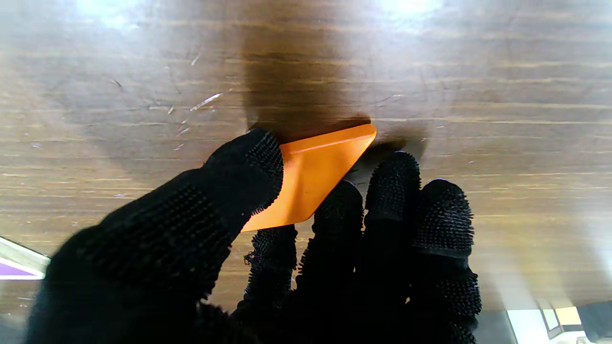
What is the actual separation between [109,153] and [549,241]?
276 millimetres

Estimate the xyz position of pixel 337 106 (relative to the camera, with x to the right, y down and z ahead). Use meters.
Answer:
(0.013, -0.025, 0.085)

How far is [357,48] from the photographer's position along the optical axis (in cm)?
6.9

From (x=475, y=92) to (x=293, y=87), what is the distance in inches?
2.24

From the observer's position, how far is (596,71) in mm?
76

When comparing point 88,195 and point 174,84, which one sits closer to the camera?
point 174,84

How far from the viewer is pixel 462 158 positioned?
0.355ft

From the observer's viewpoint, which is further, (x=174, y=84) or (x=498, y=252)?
(x=498, y=252)

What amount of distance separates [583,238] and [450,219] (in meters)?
0.185

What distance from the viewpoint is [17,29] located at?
0.063 m

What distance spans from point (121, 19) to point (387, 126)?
0.083 meters

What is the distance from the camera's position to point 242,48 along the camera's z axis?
69mm

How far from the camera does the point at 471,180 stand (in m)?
0.123

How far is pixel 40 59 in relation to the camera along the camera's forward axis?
6.9 cm

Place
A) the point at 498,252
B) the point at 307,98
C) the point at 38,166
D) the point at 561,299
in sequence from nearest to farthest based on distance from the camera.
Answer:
the point at 307,98 < the point at 38,166 < the point at 498,252 < the point at 561,299

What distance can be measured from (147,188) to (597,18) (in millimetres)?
162

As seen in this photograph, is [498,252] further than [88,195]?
Yes

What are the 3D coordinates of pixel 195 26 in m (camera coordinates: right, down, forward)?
(-0.025, -0.038, 0.064)

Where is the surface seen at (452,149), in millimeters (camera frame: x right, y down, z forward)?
(61, -13, 104)

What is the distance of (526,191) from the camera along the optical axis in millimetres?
131

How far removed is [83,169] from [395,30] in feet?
0.417

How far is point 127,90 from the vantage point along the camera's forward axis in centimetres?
7.8

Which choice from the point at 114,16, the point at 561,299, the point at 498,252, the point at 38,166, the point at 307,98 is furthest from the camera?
the point at 561,299
